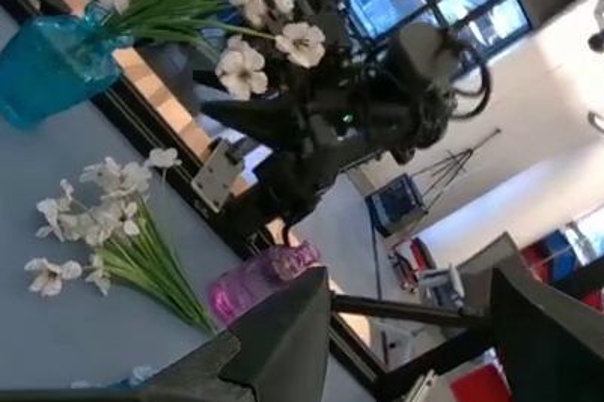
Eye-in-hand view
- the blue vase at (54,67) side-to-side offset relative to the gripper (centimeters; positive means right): -27
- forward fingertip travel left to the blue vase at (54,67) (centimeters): 32
